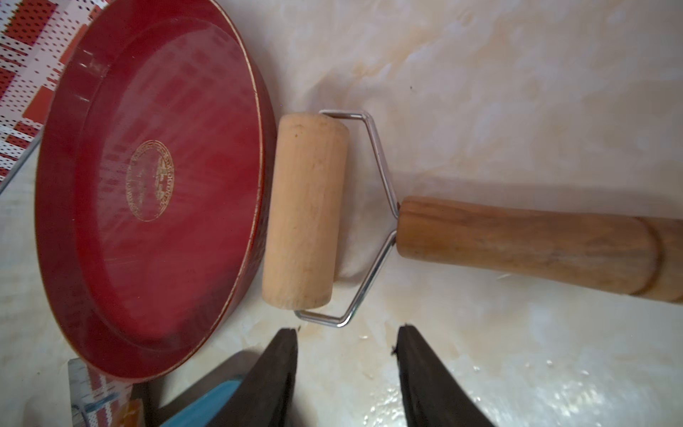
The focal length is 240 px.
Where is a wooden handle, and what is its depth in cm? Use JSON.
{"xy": [617, 254], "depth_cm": 8.3}
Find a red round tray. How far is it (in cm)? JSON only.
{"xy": [157, 150], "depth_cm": 22.1}
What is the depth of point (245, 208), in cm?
17.7
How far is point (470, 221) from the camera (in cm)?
10.1
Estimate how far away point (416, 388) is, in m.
0.077
